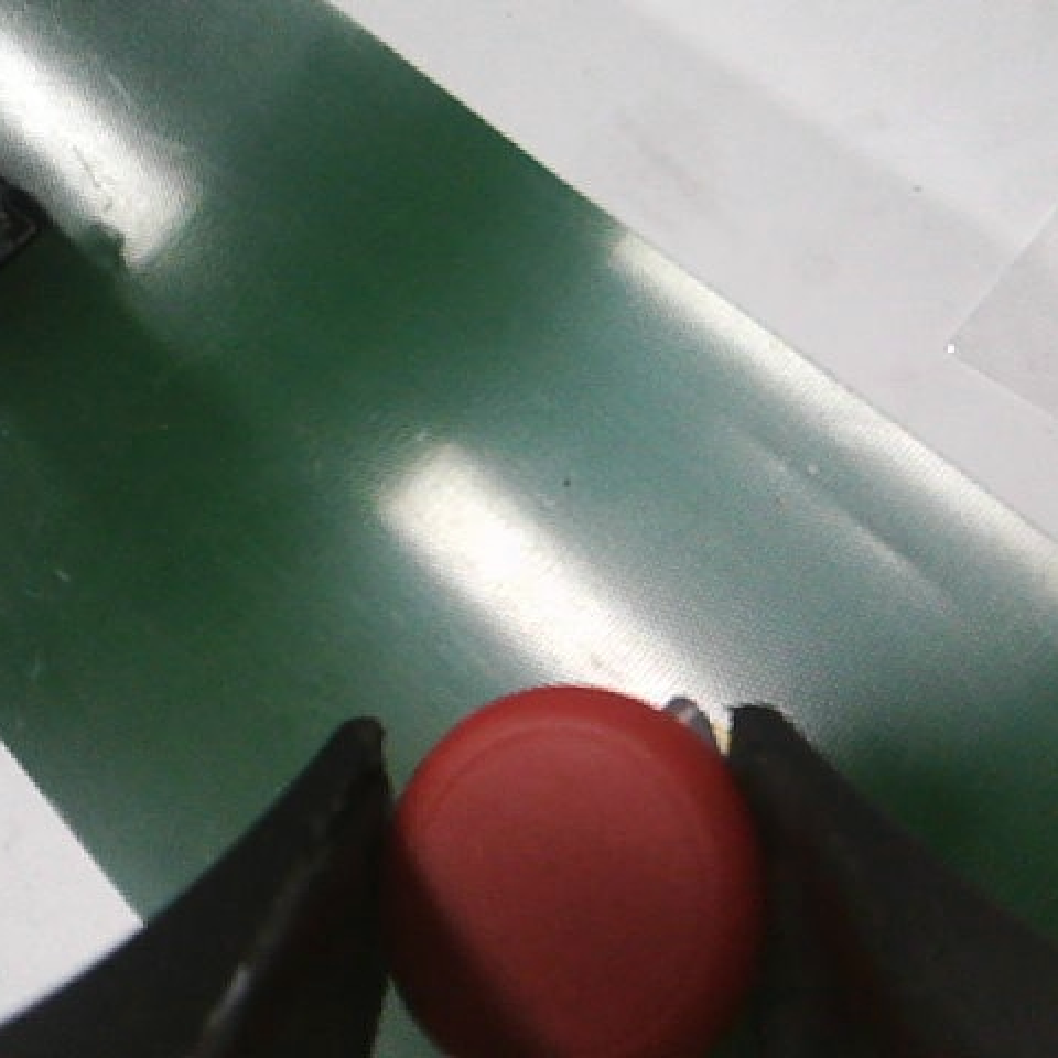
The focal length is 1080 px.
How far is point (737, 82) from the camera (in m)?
0.285
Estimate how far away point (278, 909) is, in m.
0.079
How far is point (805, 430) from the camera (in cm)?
18.5
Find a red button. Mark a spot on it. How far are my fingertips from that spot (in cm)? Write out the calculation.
Where the fingertips would meet: at (576, 801), depth ~ 11.7 cm
Red button: at (571, 887), depth ~ 9.8 cm
Ahead = object depth - fingertip depth = 9.8 - 11.7 = -1.9 cm
Right of the fingertips ~ -0.1 cm
Down from the fingertips ~ 0.2 cm
Straight-line distance = sqrt(ahead**2 + right**2 + down**2) = sqrt((-1.9)**2 + (-0.1)**2 + 0.2**2) = 1.9 cm
